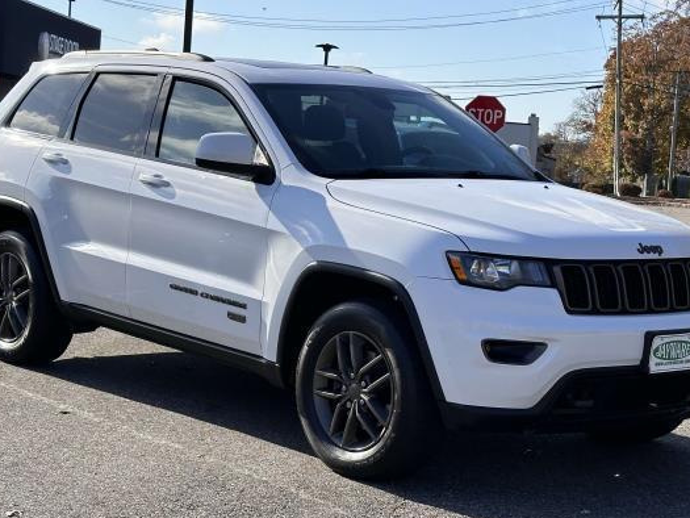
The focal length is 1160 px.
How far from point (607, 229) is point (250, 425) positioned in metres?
2.20

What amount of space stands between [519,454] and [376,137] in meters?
1.74

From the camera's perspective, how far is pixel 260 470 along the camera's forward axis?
5196mm

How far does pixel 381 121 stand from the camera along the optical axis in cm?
603

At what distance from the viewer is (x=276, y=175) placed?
550cm

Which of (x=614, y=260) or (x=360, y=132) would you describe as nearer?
(x=614, y=260)

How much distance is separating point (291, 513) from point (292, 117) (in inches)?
82.1

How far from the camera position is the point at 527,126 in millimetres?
36299

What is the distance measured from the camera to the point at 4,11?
4034cm

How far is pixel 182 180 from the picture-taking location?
233 inches

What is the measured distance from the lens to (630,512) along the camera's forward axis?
4840 millimetres

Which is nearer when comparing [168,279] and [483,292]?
[483,292]

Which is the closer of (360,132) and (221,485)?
(221,485)

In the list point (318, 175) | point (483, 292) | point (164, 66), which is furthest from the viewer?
point (164, 66)

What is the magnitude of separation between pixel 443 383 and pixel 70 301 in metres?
2.78

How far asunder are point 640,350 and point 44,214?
12.0 ft

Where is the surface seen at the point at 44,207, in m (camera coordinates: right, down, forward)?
(-1.76, -0.30, 6.75)

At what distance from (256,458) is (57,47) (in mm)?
41048

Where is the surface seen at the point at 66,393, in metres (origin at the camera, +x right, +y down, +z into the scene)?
(-1.58, 0.76, 6.55)

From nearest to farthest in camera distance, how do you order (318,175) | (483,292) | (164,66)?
(483,292) < (318,175) < (164,66)

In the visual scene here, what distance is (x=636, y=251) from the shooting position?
15.8 feet

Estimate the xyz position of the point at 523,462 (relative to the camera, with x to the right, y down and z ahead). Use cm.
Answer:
(86, 98, 557)

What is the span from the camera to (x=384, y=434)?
16.0ft
